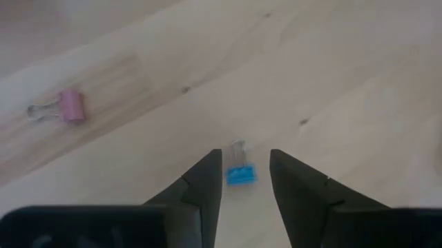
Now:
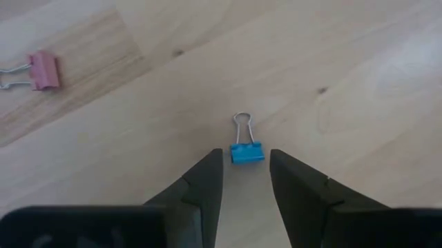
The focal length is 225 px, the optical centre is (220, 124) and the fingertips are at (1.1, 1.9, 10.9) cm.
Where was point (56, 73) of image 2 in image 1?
[81, 107]
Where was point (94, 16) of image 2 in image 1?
[115, 58]
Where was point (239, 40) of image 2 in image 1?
[237, 79]
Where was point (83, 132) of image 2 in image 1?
[102, 157]
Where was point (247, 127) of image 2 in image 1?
[242, 153]
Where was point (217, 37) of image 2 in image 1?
[219, 76]
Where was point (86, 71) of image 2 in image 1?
[106, 105]
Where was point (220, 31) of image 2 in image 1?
[222, 71]
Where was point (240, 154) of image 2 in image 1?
[236, 176]
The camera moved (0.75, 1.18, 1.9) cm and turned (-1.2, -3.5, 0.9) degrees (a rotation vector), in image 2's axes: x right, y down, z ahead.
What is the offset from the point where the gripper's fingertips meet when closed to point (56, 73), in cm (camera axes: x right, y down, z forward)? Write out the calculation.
Match in image 1: (81, 107)
Lens distortion: small
Corrected for the turn = (81, 107) rotated by (1.2, 3.5, -0.9) degrees = (99, 105)
Parallax in x = 99 − 56 = 43 px
Pixels from centre = 99 − 220 = -121 px
Depth = (focal length × move right − pixels from centre × move ahead) / parallax = (225 × 0.75 − (-121) × 1.9) / 43 = (168.75 − (-229.9)) / 43 = 398.65 / 43 = 9.3 cm
Right of the camera = (x − centre x) × depth / focal length = (56 − 220) × 9.3 / 225 = -6.8 cm
Down from the camera = (y − centre y) × depth / focal length = (73 − 124) × 9.3 / 225 = -2.1 cm
Offset = (right, down, depth) − fingertips = (-6.8, -2.1, 9.3) − (1.1, 1.9, 10.9) = (-7.9, -4.0, -1.6) cm
Between the fingers? no
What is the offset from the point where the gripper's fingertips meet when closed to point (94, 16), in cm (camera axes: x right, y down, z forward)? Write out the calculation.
Match in image 1: (115, 58)
Lens distortion: small
Corrected for the turn = (115, 58) rotated by (1.2, 3.5, -0.9) degrees = (130, 56)
Parallax in y = 56 − 16 = 40 px
Pixels from centre = 56 − 124 = -68 px
Depth = (focal length × move down − pixels from centre × move ahead) / parallax = (225 × 1.18 − (-68) × 1.9) / 40 = (265.5 − (-129.2)) / 40 = 394.7 / 40 = 9.9 cm
Right of the camera = (x − centre x) × depth / focal length = (94 − 220) × 9.9 / 225 = -5.5 cm
Down from the camera = (y − centre y) × depth / focal length = (16 − 124) × 9.9 / 225 = -4.8 cm
Offset = (right, down, depth) − fingertips = (-5.5, -4.8, 9.9) − (1.1, 1.9, 10.9) = (-6.6, -6.7, -1.0) cm
Between the fingers? no
